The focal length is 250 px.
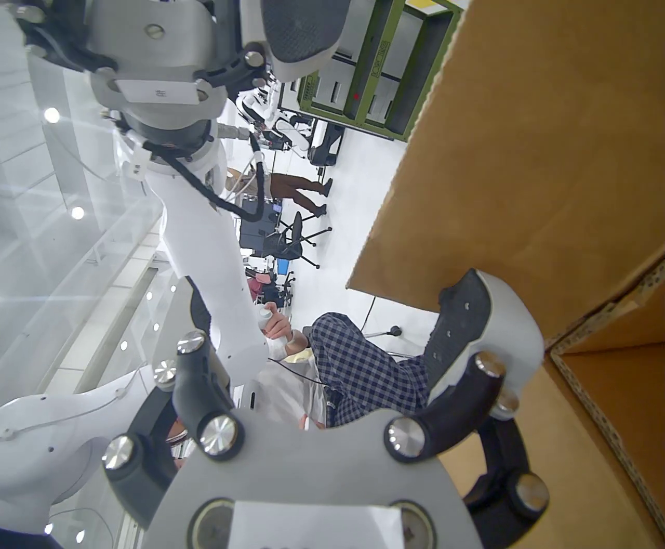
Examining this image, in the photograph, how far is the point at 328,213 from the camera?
3.199 m

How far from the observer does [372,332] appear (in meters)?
1.802

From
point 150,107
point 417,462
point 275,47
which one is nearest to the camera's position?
point 417,462

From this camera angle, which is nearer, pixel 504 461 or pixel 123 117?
pixel 504 461

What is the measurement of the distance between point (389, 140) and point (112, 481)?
2.155 m

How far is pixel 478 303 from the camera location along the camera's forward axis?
0.082 metres

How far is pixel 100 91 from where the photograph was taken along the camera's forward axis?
120 mm

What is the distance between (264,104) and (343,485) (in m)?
3.255

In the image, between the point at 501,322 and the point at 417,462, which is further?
the point at 501,322

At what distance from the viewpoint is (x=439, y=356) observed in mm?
87

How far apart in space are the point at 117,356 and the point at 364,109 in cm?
504.8

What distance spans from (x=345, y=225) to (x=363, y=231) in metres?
0.440

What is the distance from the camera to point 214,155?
0.702 feet

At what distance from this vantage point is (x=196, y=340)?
0.269ft

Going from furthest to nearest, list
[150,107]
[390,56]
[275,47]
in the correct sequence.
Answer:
[390,56] → [150,107] → [275,47]

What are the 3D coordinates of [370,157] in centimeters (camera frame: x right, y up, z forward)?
(41.3, 96.4, 221.4)

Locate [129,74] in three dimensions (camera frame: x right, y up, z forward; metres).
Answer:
(-0.095, 0.093, 0.112)

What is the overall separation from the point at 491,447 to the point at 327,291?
279.0 cm

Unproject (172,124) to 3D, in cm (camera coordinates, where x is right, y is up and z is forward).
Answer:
(-9.6, 8.9, 15.3)

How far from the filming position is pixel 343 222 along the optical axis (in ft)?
8.702

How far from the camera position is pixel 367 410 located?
25.76 inches

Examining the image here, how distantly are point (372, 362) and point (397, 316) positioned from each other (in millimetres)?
969

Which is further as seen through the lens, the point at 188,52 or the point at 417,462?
the point at 188,52
